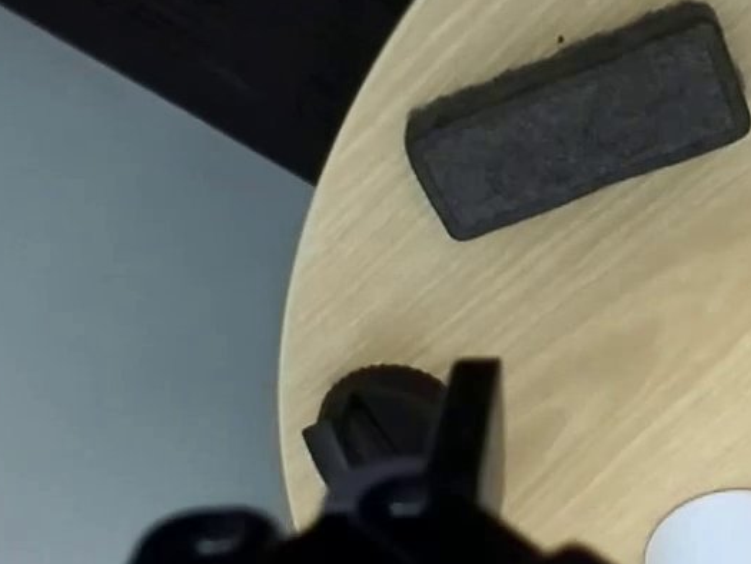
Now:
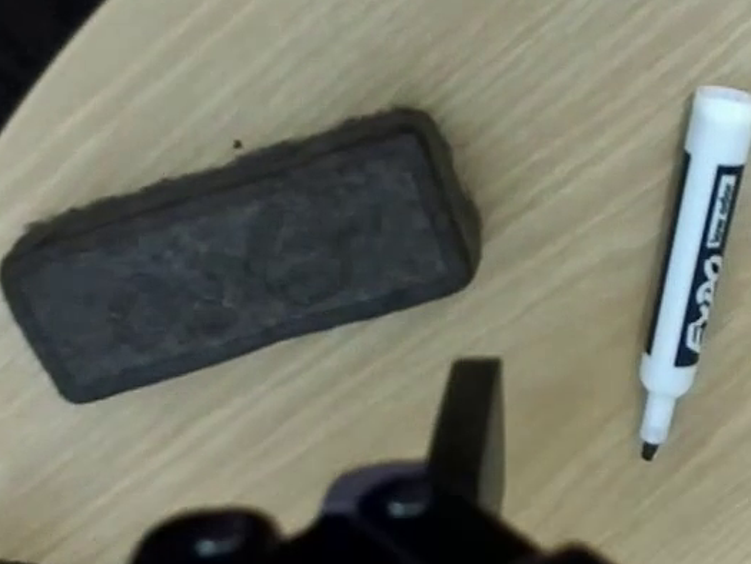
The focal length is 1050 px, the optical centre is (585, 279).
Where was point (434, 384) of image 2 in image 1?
[702, 215]
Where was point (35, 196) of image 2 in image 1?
[411, 90]
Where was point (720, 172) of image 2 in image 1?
out of view
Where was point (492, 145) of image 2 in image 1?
out of view
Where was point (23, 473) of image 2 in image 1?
[399, 298]
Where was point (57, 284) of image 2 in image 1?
[449, 153]
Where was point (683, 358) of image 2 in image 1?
out of view
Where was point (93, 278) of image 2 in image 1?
[475, 147]
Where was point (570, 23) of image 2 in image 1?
out of view
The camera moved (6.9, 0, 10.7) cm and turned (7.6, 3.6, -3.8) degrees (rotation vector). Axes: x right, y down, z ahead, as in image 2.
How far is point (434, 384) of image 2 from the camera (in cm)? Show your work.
In image 1: (702, 215)
Lens distortion: small
Without the rotation = (702, 215) rotated by (-7.6, -3.6, 3.8) degrees = (635, 360)
Shift in x = 635 - 434 = 201 px
Pixels from centre = 635 - 585 = 50 px
Depth = (focal length × move right - pixels from centre × move ahead) / shift = (1050 × 6.9 - 50 × 10.7) / 201 = (7245 - 535) / 201 = 6710 / 201 = 33.4 cm
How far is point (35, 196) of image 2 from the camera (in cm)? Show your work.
In image 1: (411, 90)
Lens distortion: small
Without the rotation = (411, 90) rotated by (-7.6, -3.6, 3.8) degrees = (354, 217)
Shift in x = 354 - 35 = 319 px
Pixels from centre = 354 - 585 = -231 px
Depth = (focal length × move right - pixels from centre × move ahead) / shift = (1050 × 6.9 - (-231) × 10.7) / 319 = (7245 - (-2471.7)) / 319 = 9716.7 / 319 = 30.5 cm
